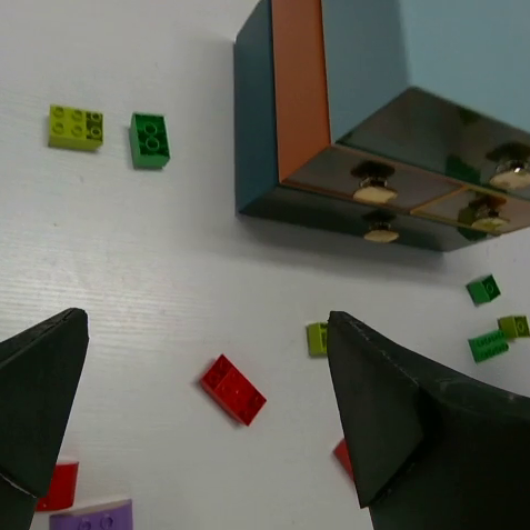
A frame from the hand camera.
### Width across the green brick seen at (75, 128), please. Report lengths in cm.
4.6 centimetres.

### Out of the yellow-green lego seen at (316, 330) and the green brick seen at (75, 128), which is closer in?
The green brick.

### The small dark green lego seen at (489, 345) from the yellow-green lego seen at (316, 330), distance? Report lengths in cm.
29.4 centimetres.

